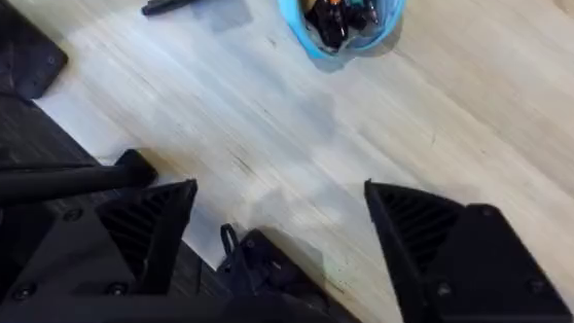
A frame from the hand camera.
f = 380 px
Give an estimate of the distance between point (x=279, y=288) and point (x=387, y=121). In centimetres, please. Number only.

21.4

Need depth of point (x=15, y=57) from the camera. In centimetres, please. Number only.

43.6

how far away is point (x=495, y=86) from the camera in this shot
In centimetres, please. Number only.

39.6

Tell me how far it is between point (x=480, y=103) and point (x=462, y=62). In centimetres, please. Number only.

4.7

